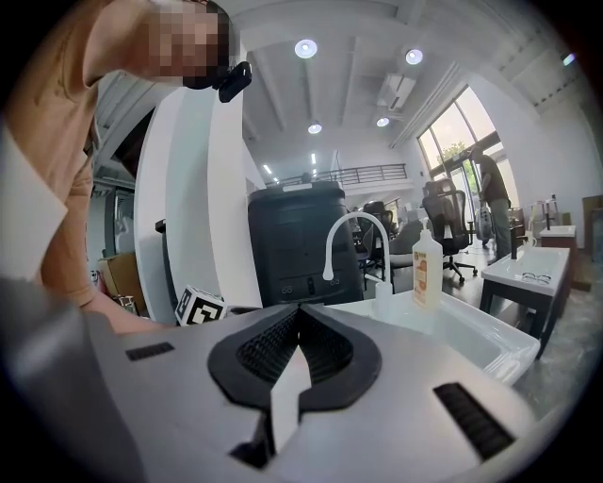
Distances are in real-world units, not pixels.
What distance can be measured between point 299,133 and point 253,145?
6.247ft

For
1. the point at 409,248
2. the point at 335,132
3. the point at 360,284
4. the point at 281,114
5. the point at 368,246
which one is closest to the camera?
the point at 360,284

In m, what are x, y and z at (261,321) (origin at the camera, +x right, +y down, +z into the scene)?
(-0.024, 0.051, 0.076)

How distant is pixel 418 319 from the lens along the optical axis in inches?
13.33

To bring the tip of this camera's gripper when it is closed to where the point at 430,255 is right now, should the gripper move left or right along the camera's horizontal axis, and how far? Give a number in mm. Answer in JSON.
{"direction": "right", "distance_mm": 406}

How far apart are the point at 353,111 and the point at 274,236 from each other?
6200 millimetres

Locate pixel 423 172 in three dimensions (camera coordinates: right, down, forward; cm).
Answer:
(475.2, -250.8, 421.3)

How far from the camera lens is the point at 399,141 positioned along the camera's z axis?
464.0cm

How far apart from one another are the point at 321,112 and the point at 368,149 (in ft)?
8.052

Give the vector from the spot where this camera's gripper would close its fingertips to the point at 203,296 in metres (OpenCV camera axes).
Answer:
(-0.160, 0.049, 0.096)

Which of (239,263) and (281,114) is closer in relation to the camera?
(239,263)

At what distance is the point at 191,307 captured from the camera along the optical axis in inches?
7.28

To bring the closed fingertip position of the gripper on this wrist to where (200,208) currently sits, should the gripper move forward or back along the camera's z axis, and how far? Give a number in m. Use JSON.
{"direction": "forward", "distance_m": 0.242}

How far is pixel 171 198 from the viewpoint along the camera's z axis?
1.191ft

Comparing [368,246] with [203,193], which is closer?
[203,193]

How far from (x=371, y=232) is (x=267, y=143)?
556.0cm

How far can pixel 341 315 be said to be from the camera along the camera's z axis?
3.36 inches

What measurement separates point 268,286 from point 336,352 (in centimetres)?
62.6

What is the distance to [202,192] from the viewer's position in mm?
349

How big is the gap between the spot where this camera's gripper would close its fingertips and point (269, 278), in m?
0.572

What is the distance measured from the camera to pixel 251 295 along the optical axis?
19.94 inches

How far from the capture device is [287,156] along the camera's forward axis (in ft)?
17.657

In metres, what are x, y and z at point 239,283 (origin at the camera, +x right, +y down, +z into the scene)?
(-0.211, 0.160, 0.450)

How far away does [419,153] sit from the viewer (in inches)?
161.38

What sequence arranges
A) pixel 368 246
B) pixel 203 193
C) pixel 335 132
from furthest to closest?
pixel 335 132 → pixel 368 246 → pixel 203 193

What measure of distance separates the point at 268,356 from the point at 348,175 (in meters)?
6.412

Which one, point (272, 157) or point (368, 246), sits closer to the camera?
point (368, 246)
